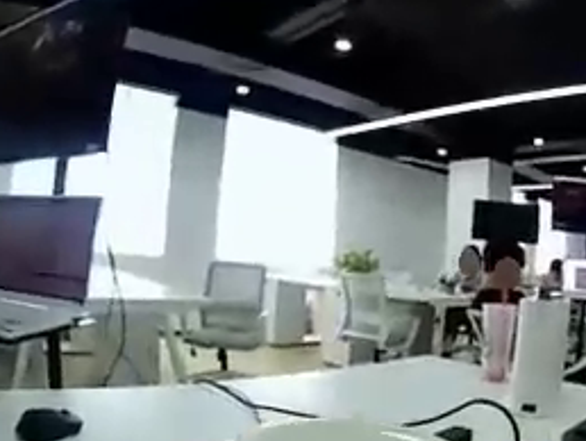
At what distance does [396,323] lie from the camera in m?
3.562

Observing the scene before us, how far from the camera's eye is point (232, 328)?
332.4cm

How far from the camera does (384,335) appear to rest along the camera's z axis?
3430 mm

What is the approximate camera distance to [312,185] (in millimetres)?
6033

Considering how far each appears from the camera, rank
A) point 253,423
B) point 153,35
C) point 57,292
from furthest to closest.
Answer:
point 153,35 > point 57,292 > point 253,423

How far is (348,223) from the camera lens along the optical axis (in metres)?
6.193

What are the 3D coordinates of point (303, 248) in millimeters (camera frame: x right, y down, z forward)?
(125, 344, 5854)

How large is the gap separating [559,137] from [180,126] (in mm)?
4513

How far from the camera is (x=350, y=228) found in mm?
6201

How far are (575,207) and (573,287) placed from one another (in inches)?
20.35

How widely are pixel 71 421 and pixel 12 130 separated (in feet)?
2.215

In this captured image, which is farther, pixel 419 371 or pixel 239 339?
pixel 239 339

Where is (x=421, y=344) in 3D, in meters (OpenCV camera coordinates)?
(1.022, 0.993, 3.660)

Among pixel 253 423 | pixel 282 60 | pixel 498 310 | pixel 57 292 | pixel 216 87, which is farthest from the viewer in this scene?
pixel 216 87

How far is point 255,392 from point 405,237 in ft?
19.406

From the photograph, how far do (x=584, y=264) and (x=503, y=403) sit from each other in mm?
2345

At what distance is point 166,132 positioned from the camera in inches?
191.54

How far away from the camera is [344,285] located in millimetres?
3731

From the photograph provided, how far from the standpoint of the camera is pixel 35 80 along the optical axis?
2.967 ft

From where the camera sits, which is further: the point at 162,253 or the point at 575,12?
the point at 162,253

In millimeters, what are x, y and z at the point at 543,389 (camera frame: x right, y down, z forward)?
(447, 304, 738)

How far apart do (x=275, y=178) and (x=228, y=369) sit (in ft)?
9.356

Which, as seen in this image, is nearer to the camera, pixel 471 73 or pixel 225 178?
pixel 471 73
